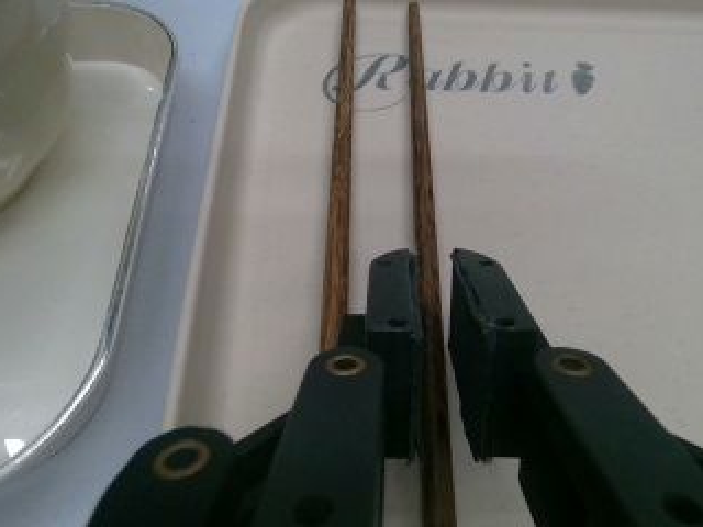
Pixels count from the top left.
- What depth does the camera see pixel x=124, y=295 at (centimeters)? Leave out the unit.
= 11.6
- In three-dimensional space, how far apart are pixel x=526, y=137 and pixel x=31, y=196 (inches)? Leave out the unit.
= 5.9
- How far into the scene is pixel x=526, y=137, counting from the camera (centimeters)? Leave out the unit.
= 15.5
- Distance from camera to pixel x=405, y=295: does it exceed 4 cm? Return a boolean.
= True
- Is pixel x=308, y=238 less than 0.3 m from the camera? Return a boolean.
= True
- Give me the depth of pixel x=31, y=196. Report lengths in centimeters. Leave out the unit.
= 13.7
